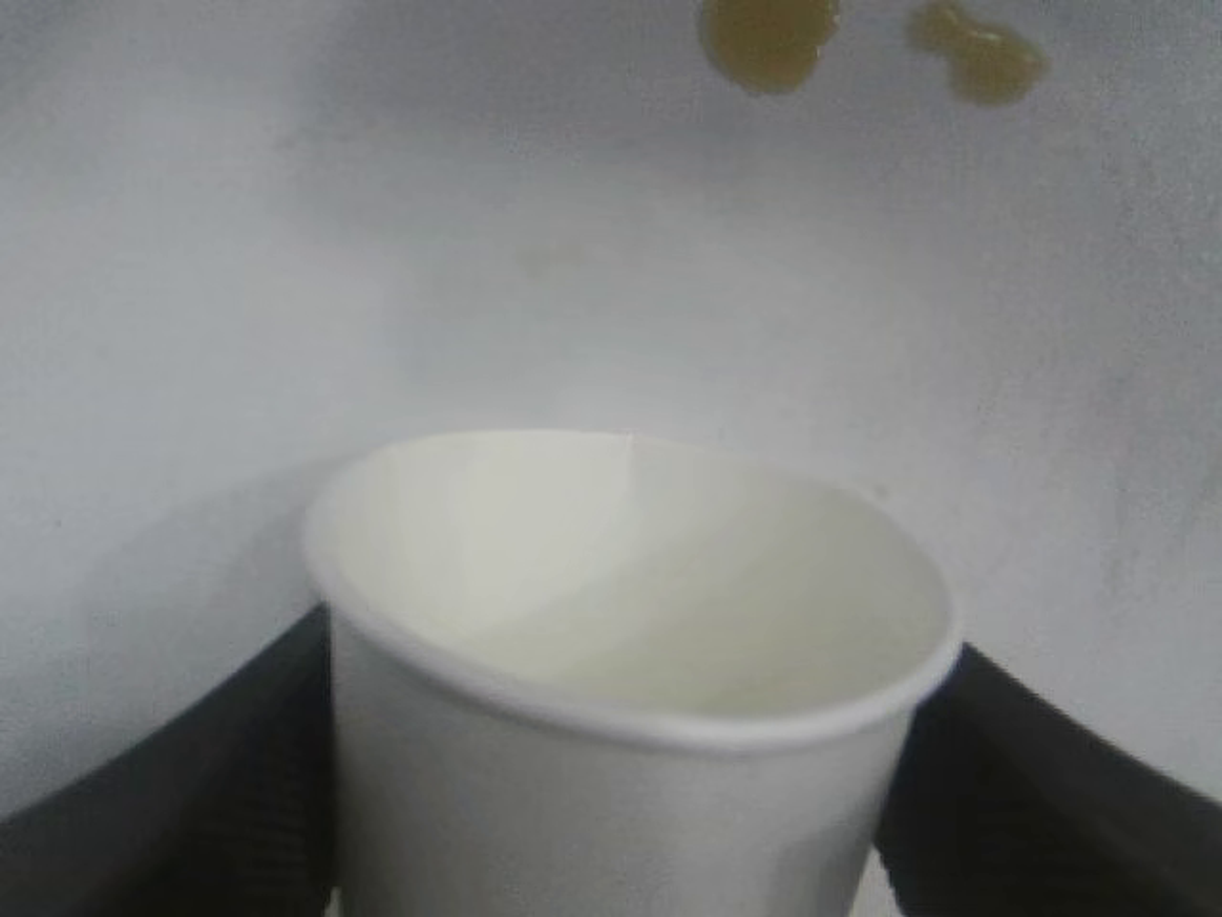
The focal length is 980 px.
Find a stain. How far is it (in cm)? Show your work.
Pixel: (766, 42)
Edge pixels: (705, 46), (823, 46)
Apparent span = 823 − 705 = 118 px
Actual span ≈ 1.7 cm
Depth = focal length × actual span / apparent span = 980 × 1.7 / 118 = 14.1 cm
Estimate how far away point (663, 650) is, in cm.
14.5
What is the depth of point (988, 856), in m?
0.085
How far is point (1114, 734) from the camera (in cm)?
15.3
